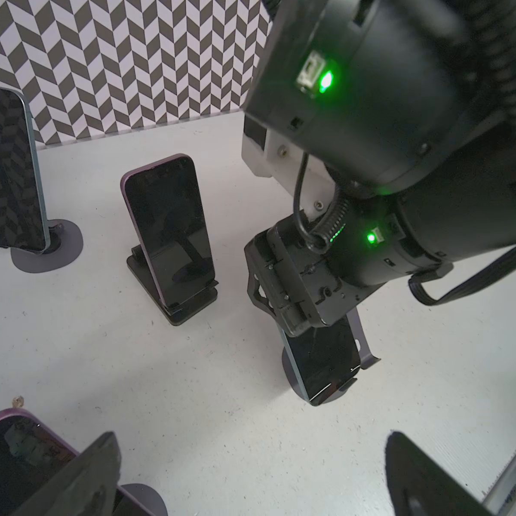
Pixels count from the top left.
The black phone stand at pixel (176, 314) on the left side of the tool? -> yes
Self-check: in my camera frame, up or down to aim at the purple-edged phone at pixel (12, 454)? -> Going by the hand-eye camera, the hand must shift toward the purple-edged phone at pixel (12, 454) down.
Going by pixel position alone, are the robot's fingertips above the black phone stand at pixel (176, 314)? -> No.
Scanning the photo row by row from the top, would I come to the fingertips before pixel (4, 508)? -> Yes.
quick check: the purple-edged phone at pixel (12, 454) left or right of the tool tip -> The purple-edged phone at pixel (12, 454) is positioned to the gripper's left.
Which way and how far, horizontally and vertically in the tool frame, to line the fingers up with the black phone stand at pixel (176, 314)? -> The in-plane displacement from the gripper axis to the black phone stand at pixel (176, 314) amounts to 0.080 m left and 0.104 m down.
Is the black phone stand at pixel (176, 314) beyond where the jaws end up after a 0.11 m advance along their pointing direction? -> yes
